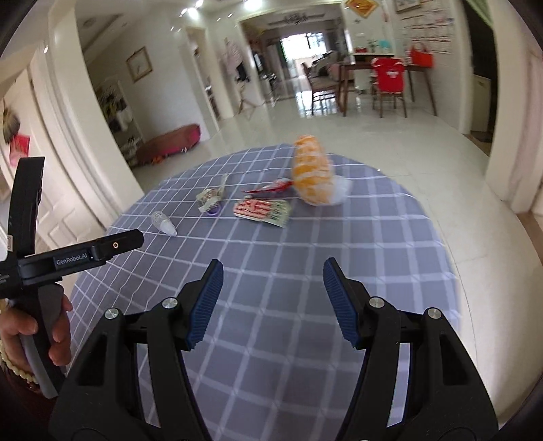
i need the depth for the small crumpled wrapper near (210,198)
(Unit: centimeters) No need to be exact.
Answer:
Its depth is about 28 centimeters.
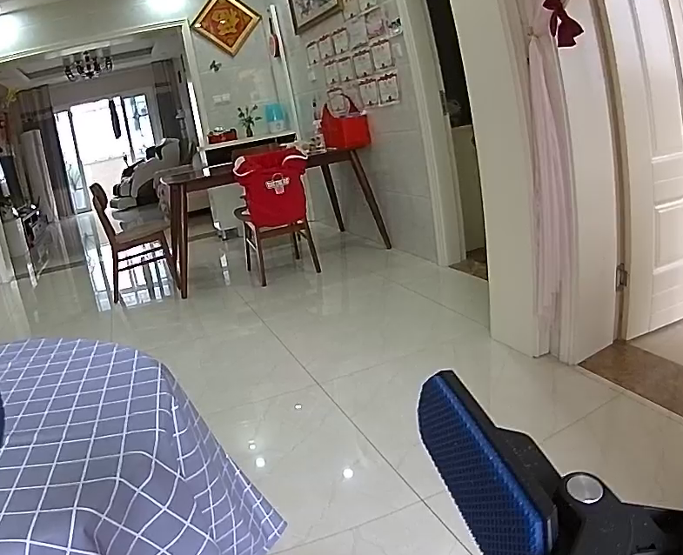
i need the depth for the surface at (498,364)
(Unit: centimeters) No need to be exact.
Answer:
Its depth is about 190 centimeters.
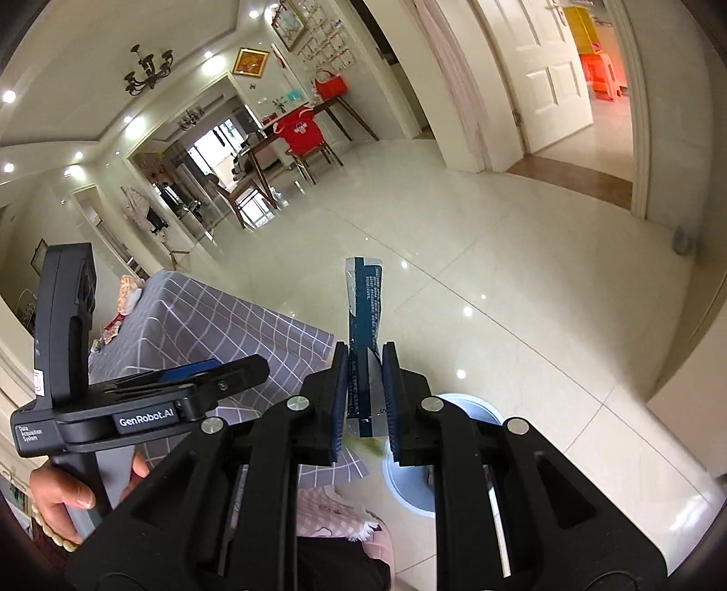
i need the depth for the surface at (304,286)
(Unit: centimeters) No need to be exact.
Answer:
Its depth is about 147 centimeters.
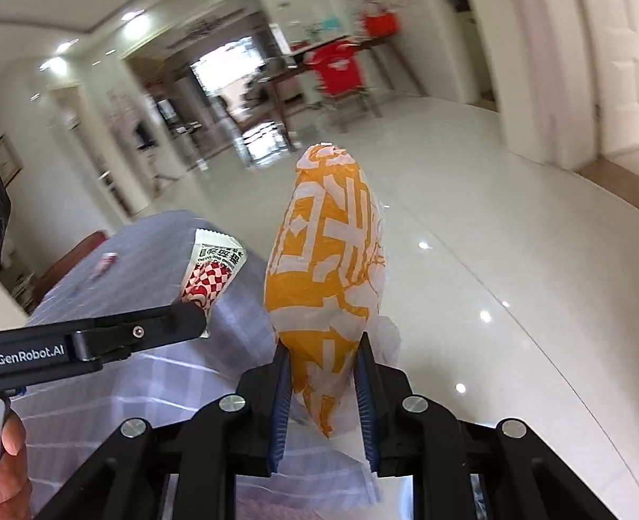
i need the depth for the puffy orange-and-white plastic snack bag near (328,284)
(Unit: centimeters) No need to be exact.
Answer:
Its depth is about 12 centimeters.
